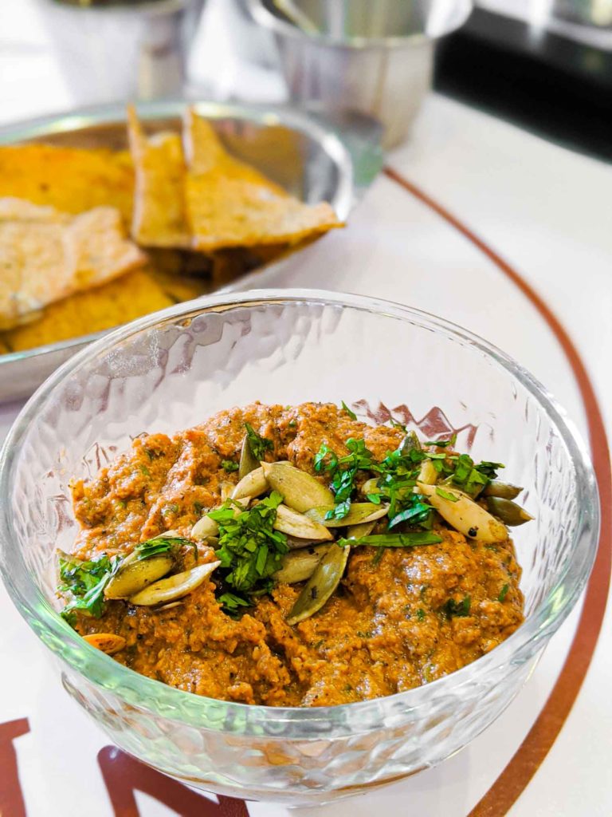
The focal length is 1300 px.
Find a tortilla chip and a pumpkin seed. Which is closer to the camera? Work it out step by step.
Tortilla chip: pixel (241, 199), depth ≈ 39.5 cm
Pumpkin seed: pixel (174, 586), depth ≈ 23.3 cm
Comparison: 23.3 < 39.5
Closer: pumpkin seed
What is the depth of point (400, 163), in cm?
47.3
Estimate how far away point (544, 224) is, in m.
0.433
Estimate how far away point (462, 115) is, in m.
0.515
